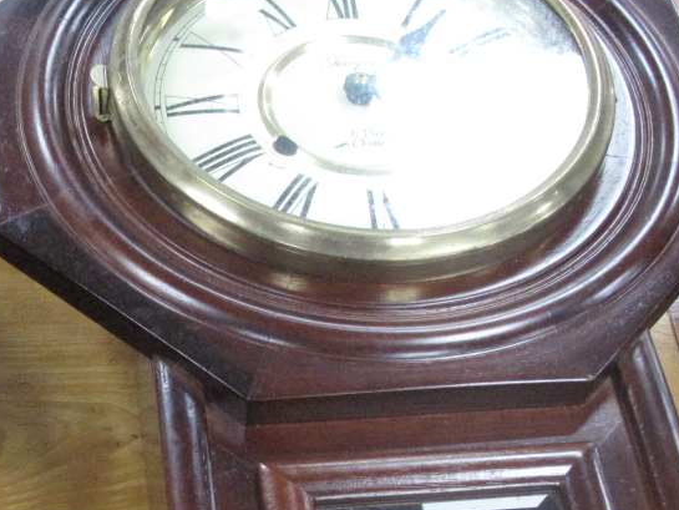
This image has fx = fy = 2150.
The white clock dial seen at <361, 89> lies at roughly 110.1 cm from the camera.
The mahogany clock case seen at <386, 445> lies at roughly 103.5 cm from the camera.
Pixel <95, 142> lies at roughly 107.2 cm from the camera.
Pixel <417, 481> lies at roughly 103.2 cm from the camera.
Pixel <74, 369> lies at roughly 131.2 cm from the camera.
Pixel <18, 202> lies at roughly 104.7 cm from the camera.
